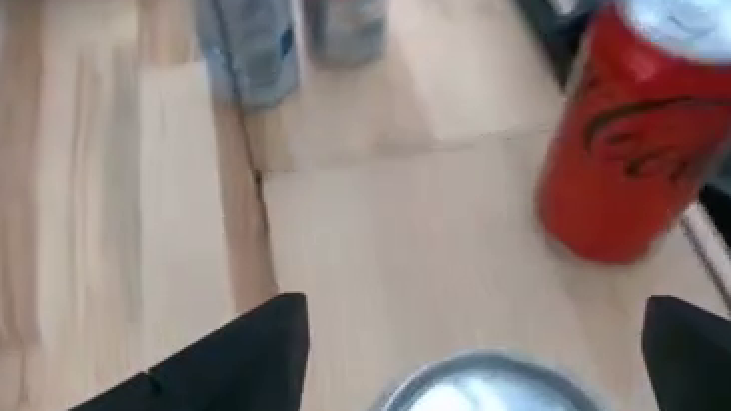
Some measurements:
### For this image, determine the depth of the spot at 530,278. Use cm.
29.0 centimetres

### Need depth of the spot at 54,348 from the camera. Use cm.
32.1 centimetres

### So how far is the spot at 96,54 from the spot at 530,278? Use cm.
32.1 centimetres

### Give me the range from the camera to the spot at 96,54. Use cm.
44.1 centimetres

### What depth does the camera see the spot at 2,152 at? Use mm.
392 millimetres

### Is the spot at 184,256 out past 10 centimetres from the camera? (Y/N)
Y

